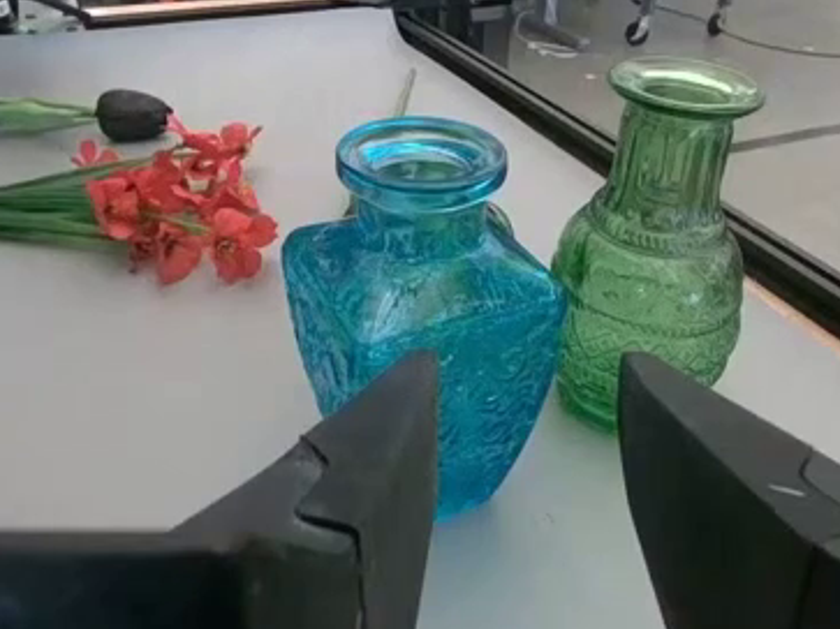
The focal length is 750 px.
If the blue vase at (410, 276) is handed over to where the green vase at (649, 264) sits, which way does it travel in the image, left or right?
right
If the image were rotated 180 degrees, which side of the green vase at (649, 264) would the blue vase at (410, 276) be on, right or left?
right
